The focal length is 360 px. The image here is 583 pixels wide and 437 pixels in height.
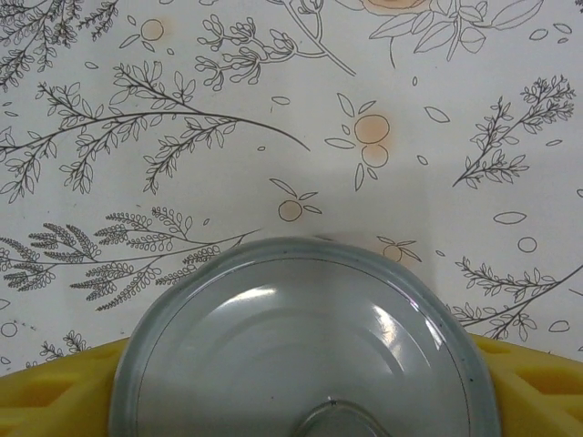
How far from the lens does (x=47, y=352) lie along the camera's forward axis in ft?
0.441

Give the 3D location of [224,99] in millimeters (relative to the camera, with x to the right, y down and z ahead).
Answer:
(-27, -45, 135)

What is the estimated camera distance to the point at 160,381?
7.0 centimetres

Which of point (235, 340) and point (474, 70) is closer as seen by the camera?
point (235, 340)

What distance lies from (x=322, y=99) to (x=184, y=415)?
4.31 inches

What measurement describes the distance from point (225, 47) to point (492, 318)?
14.0 cm

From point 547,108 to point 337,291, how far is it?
113 millimetres

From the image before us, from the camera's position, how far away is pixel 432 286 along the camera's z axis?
12.7cm

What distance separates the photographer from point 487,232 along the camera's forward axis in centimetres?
12.6

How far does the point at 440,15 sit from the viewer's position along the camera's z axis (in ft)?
0.432

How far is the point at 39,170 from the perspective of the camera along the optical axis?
139 millimetres

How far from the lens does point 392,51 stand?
0.132 meters

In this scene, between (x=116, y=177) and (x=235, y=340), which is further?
(x=116, y=177)

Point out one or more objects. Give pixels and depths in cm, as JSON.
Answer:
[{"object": "floral floor", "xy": [274, 109], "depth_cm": 13.4}]

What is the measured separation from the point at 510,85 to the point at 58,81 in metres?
0.173

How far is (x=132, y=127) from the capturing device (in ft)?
0.449

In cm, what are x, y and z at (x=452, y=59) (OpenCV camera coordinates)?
(5.9, -5.9, 13.0)
